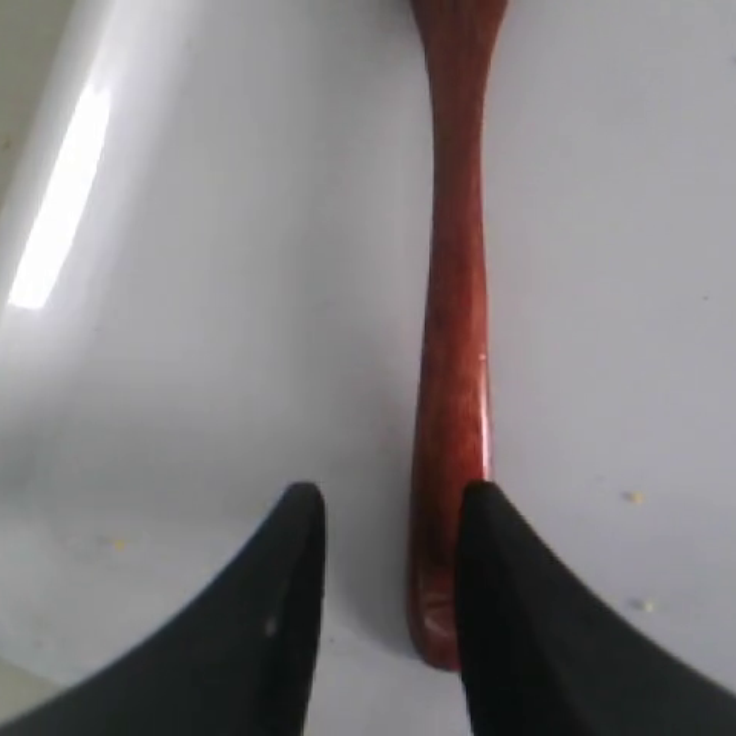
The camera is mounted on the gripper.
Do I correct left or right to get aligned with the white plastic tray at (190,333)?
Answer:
Left, no doubt.
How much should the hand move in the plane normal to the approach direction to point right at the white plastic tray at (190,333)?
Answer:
Move 1.6 inches to the left and 0.8 inches up.
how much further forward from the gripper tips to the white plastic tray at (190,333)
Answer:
Estimated 1.5 inches.
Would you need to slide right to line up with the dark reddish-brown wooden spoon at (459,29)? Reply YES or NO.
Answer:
YES
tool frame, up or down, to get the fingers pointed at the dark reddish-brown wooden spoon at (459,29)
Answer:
Move up.
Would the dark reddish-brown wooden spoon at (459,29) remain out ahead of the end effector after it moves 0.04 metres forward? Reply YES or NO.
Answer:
YES
